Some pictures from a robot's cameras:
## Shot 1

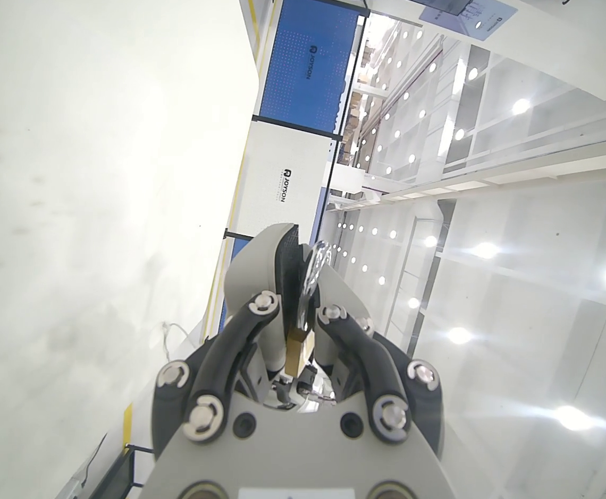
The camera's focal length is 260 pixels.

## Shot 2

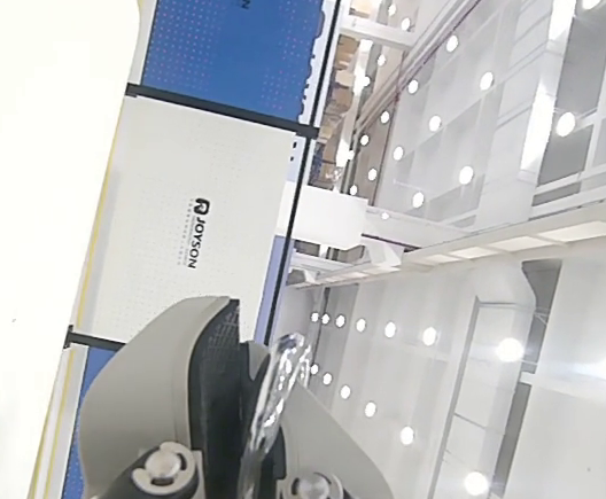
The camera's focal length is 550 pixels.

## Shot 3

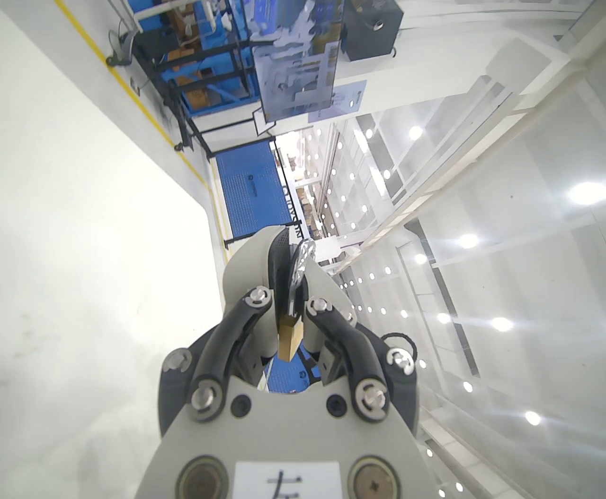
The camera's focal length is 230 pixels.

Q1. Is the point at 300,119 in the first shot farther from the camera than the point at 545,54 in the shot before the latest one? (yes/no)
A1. No

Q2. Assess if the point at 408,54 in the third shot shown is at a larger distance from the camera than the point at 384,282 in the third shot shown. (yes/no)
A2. No

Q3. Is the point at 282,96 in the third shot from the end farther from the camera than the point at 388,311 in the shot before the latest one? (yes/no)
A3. No

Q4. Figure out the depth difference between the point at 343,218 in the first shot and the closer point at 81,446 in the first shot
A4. About 9.15 m

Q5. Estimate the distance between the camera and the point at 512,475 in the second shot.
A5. About 7.35 m

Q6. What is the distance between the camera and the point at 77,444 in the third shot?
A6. About 0.18 m

